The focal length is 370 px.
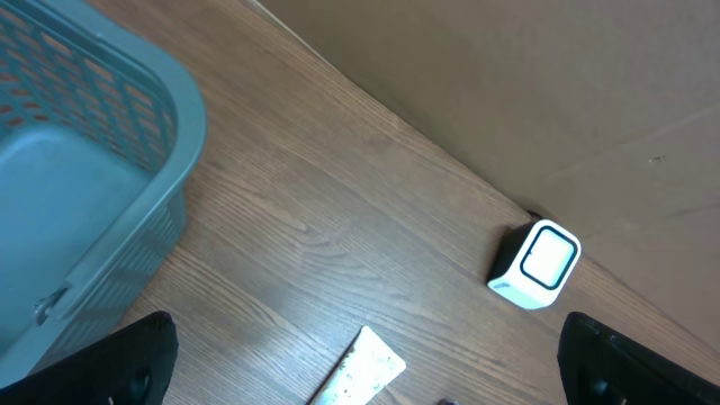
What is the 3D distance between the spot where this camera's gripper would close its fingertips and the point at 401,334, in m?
0.47

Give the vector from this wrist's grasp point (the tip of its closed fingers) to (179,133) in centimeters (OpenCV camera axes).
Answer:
(-12.3, -8.1, 15.0)

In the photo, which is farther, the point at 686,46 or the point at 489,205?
the point at 489,205

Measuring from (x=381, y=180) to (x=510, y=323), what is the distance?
31.1 cm

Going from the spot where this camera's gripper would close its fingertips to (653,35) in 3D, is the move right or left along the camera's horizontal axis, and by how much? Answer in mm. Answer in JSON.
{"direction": "right", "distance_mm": 287}

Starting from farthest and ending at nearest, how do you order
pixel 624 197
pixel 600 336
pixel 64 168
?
pixel 624 197 → pixel 64 168 → pixel 600 336

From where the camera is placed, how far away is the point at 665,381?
60 mm

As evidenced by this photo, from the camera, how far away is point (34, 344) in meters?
0.21

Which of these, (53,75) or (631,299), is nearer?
(53,75)

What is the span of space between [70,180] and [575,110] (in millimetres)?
655

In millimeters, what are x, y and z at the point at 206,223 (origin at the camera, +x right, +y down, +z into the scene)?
(-215, 27, 502)

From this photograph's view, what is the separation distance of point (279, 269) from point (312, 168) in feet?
0.53

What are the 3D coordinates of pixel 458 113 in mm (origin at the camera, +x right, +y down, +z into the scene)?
(151, -143, 575)

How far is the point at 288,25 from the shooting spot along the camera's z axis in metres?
0.63

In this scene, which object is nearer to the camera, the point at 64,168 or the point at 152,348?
the point at 152,348

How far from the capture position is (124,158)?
47.3cm

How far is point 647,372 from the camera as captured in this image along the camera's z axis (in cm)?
6.3

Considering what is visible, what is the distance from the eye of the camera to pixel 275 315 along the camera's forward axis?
493 mm

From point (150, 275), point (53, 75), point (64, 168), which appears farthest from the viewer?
point (64, 168)

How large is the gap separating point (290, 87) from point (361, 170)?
18.0 centimetres

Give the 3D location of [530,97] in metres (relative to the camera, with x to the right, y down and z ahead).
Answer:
(0.224, -0.142, 0.486)

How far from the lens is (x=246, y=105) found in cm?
56.9

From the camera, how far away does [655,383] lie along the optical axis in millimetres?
61

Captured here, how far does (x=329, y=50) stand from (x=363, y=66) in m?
0.07

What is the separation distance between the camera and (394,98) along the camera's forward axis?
62.6 centimetres

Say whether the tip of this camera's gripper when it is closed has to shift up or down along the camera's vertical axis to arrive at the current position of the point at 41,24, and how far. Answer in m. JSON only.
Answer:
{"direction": "up", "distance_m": 0.163}

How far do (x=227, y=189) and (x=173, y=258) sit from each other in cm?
11.6
